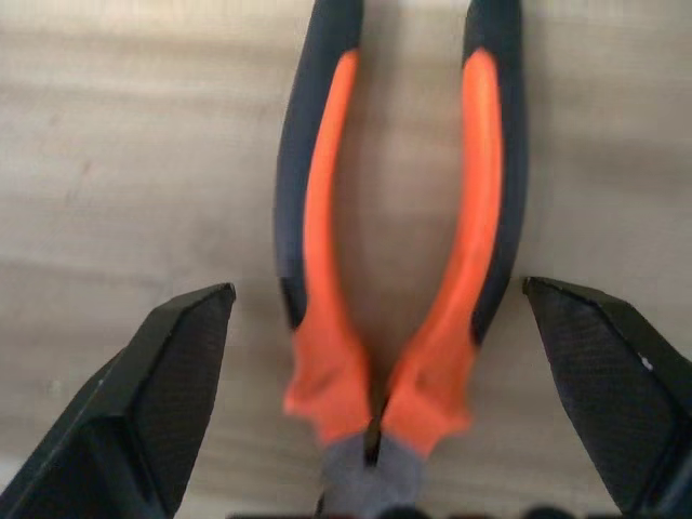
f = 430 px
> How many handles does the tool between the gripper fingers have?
The tool has two handles.
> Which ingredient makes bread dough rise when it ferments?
Yeast
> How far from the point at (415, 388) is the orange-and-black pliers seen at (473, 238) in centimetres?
approximately 3.5 centimeters
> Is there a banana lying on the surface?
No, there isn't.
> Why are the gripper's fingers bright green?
The gripper's fingers aren't green; they are black.
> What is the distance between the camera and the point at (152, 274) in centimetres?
approximately 11.5 centimeters
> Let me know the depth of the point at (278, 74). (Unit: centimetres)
approximately 10.8 centimeters
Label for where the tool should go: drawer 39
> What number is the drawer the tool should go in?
Drawer 39
